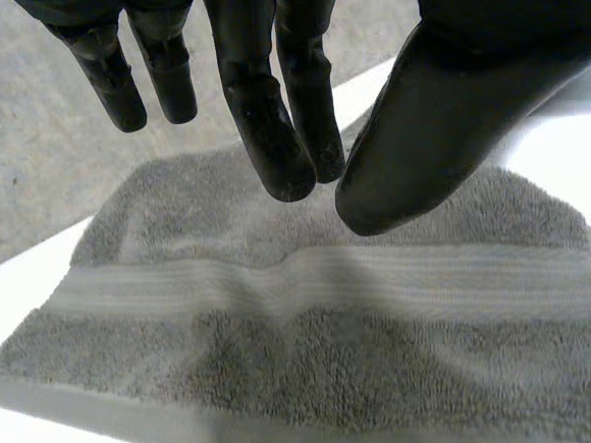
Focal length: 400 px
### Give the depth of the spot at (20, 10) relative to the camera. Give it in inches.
22.7

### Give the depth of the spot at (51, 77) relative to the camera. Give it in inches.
24.0

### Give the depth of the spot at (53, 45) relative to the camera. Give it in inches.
23.7

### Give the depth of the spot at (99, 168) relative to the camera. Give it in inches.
26.2

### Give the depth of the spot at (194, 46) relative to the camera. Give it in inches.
27.4

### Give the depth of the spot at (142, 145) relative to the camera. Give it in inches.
27.2

